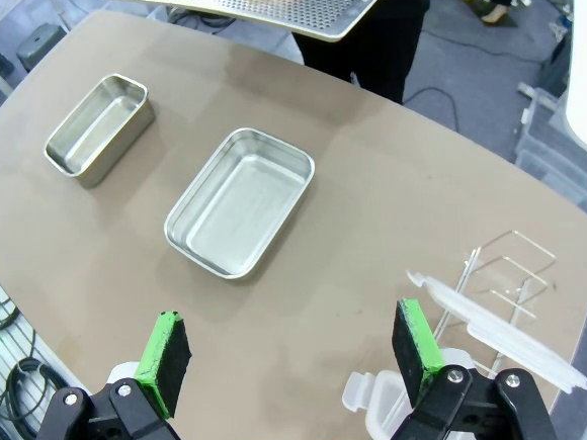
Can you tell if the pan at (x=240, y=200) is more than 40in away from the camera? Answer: no
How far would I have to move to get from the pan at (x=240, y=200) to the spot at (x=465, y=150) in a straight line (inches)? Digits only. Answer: 13.2
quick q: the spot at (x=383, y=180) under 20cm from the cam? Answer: no
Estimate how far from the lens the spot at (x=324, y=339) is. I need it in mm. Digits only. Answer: 419
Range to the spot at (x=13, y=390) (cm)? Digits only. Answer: 51.4
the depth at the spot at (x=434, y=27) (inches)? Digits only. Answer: 71.4
